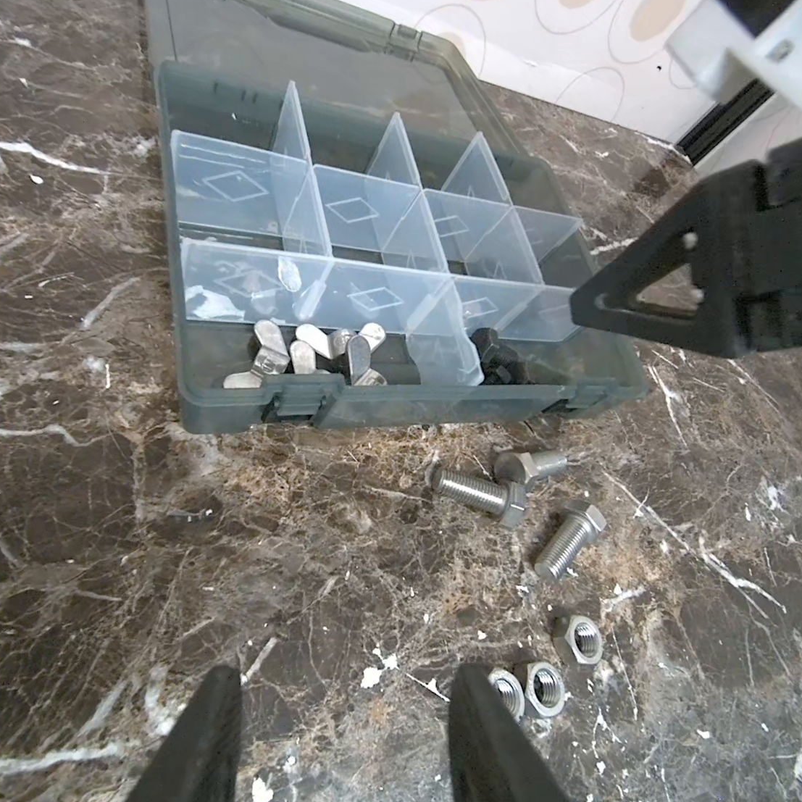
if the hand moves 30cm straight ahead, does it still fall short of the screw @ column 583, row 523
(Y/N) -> N
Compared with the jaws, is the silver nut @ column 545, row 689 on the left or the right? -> right
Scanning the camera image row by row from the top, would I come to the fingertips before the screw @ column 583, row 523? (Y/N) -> N
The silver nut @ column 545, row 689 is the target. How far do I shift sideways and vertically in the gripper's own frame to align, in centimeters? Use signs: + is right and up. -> +10.6, -14.6
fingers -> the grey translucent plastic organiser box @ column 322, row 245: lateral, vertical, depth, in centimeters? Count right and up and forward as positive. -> -1.1, +4.8, +20.1
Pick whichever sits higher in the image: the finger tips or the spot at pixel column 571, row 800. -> the finger tips
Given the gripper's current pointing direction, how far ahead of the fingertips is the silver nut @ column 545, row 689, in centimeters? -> 10.5
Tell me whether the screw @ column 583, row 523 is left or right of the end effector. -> right
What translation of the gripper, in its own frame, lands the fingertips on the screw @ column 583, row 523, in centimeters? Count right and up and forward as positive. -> +14.4, -9.8, +17.2
